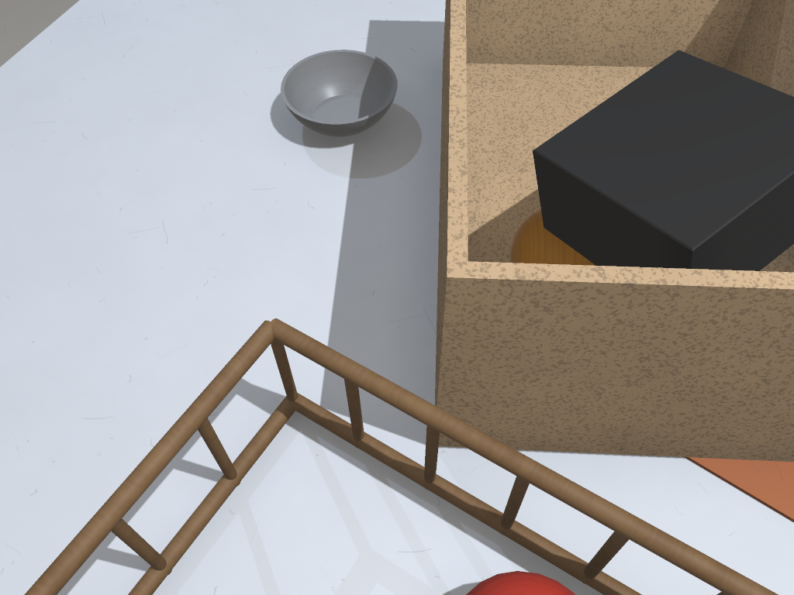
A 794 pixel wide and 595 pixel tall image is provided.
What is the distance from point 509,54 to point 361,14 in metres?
0.164

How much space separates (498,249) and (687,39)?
0.276 meters

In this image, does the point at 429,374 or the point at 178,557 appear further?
the point at 429,374

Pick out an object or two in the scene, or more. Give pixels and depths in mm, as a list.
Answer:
- box [675,172]: 340 mm

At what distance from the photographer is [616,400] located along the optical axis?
36.0cm

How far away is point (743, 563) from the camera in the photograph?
381mm

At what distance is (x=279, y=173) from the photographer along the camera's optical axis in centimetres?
56.0

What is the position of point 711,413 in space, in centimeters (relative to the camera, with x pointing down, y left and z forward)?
(6.1, -16.6, 36.6)

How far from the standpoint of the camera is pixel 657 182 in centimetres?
33.9

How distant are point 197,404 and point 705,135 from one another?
0.286 m

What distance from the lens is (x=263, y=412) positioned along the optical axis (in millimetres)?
437

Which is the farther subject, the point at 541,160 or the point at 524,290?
the point at 541,160

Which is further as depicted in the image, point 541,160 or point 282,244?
point 282,244

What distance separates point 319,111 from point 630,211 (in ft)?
1.122

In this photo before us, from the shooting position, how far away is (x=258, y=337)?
35.6cm

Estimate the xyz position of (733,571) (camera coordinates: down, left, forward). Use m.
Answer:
(0.114, -0.140, 0.288)

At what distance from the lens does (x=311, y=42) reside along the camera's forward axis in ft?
2.169

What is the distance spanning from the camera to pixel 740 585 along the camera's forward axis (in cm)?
28.4
